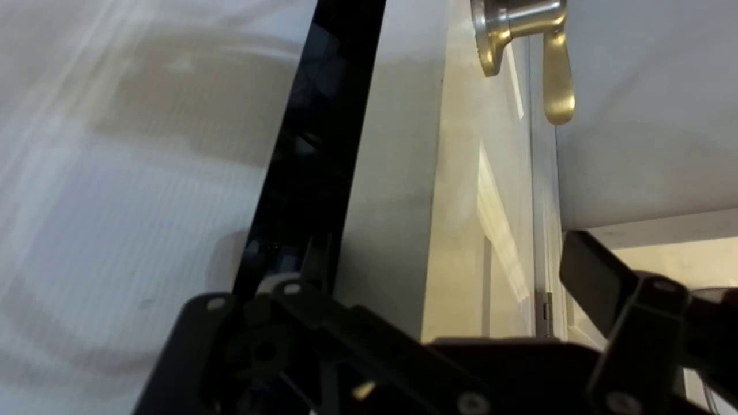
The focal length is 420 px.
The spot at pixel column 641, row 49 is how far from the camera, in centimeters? Approximately 75.4 cm.
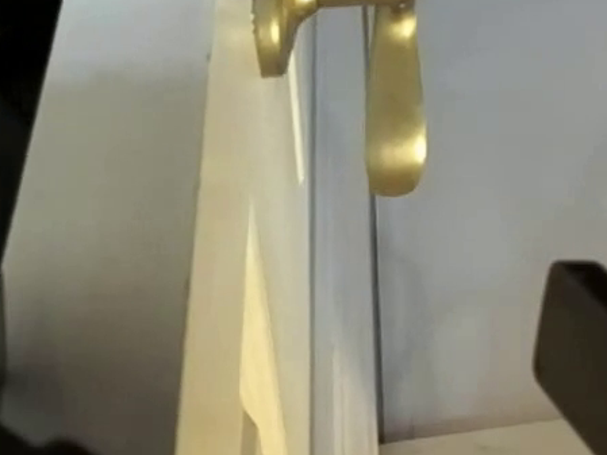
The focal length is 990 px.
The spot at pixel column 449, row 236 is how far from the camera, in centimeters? Approximately 85.0 cm.
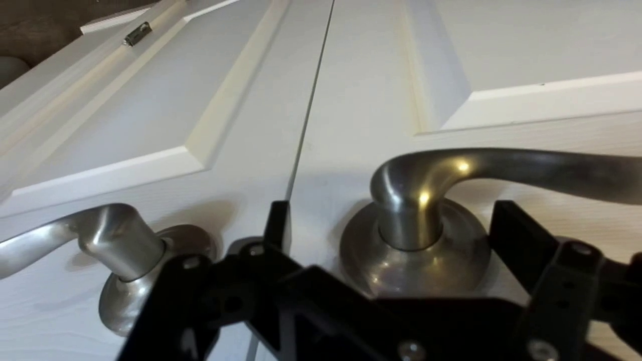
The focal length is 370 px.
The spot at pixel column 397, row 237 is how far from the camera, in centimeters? Approximately 14.5 cm.
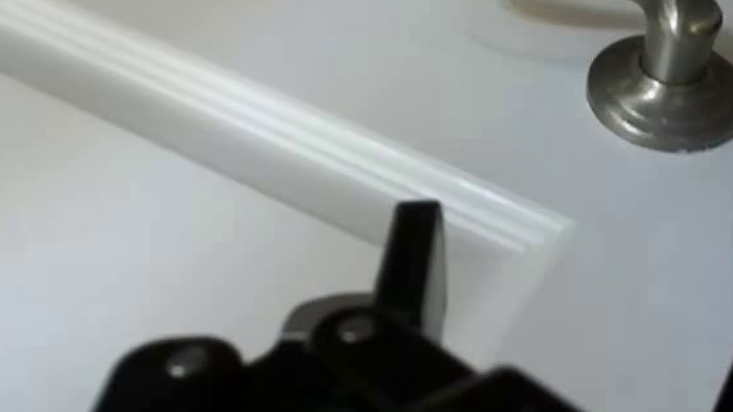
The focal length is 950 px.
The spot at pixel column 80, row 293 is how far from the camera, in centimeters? Approximately 33.0 cm.
